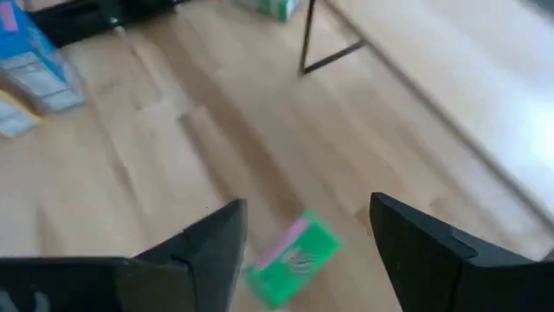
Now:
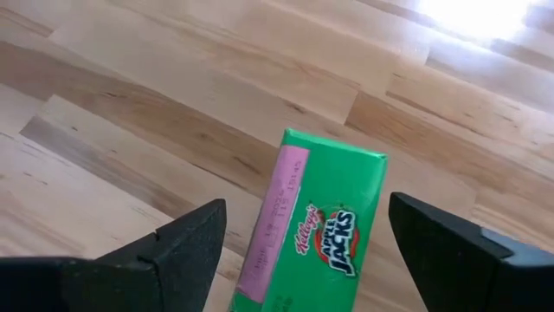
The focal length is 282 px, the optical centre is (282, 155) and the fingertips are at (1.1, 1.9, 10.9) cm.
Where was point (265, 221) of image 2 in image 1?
[277, 243]
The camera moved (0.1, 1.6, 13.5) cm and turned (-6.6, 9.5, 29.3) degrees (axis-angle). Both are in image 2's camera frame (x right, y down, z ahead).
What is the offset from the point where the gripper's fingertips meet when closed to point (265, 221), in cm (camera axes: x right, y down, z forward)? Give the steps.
Same point in image 1: (277, 243)
Lens distortion: small
Without the rotation = (277, 243) rotated by (6.6, -9.5, -29.3) degrees = (267, 213)
Shift in y = 213 − 221 = -8 px, too small to triangulate
Depth ≈ 10.0 cm
Right of the camera = (x − centre x) × depth / focal length = (265 − 282) × 10.0 / 282 = -0.6 cm
Down from the camera = (y − centre y) × depth / focal length = (221 − 155) × 10.0 / 282 = 2.3 cm
From the fingertips = (right, down, depth) − fingertips = (-0.6, 2.3, 10.0) − (1.1, 1.9, 10.9) = (-1.7, 0.4, -0.9) cm
Would closing now pinch that exact spot? yes
